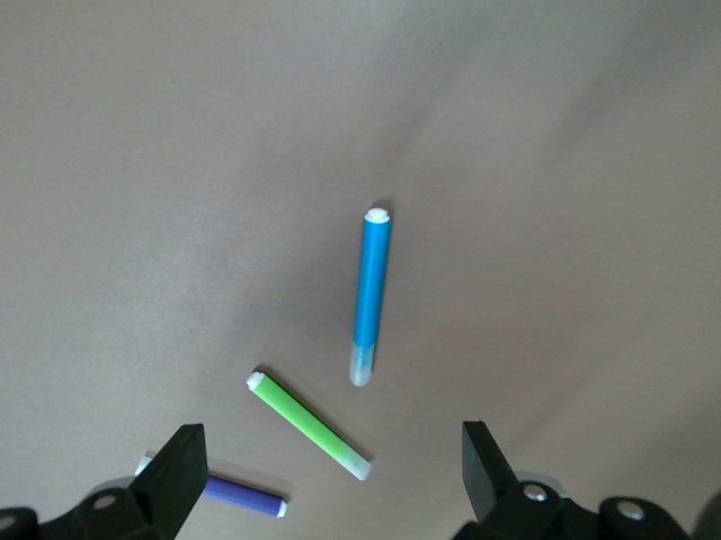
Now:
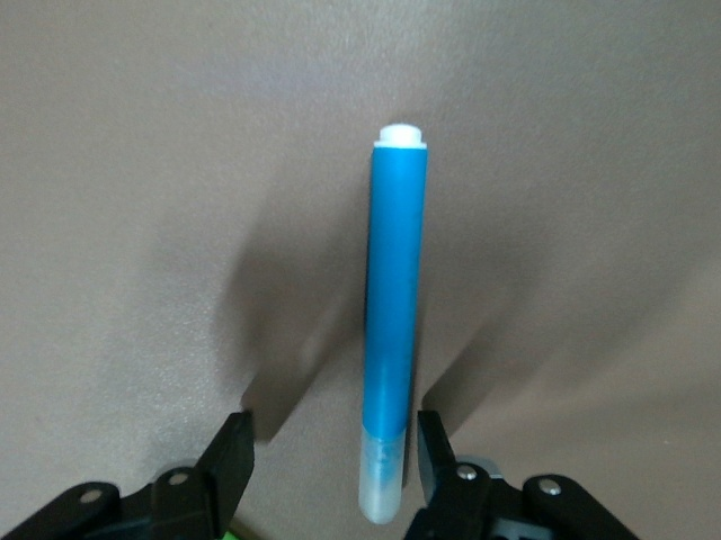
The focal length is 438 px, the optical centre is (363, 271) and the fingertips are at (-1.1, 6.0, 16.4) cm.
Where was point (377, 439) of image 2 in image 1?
[360, 347]
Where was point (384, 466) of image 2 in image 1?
[363, 359]
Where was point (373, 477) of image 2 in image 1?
[357, 365]
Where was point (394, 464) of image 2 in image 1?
[367, 358]
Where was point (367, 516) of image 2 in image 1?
[353, 383]
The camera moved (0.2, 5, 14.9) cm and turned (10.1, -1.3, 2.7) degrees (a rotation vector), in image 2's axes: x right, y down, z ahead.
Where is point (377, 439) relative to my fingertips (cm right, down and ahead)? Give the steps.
Same point in image 1: (360, 347)
Lens distortion: small, but the shift is too small to rely on once the turn is undone
Depth by eye ~ 14.7 cm
Right of the camera = (x - centre x) * depth / focal length = (377 - 363) * 14.7 / 438 = 0.5 cm
Down from the camera = (y - centre y) * depth / focal length = (439 - 271) * 14.7 / 438 = 5.6 cm
Offset = (right, down, depth) - fingertips = (0.5, 5.6, 14.7) - (-1.1, 6.0, 16.4) = (1.6, -0.4, -1.7) cm
Would the fingertips close on that exact spot? yes
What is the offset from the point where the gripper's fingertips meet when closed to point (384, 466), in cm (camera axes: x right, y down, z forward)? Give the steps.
Same point in image 1: (363, 359)
Lens distortion: small
Without the rotation = (363, 359) rotated by (-10.1, 1.3, -2.7) degrees = (379, 443)
Parallax in y = 443 - 466 = -23 px
Pixels from centre = 443 - 271 = 172 px
Depth = (focal length * move down - pixels from centre * move ahead) / parallax = (438 * 5 - 172 * 14.9) / (-23) = (2190 - 2562.8) / (-23) = -372.8 / (-23) = 16.2 cm
Right of the camera = (x - centre x) * depth / focal length = (384 - 363) * 16.2 / 438 = 0.8 cm
Down from the camera = (y - centre y) * depth / focal length = (466 - 271) * 16.2 / 438 = 7.2 cm
Offset = (right, down, depth) - fingertips = (0.8, 7.2, 16.2) - (-1.1, 6.0, 16.4) = (1.9, 1.2, -0.2) cm
Would the fingertips close on that exact spot? maybe
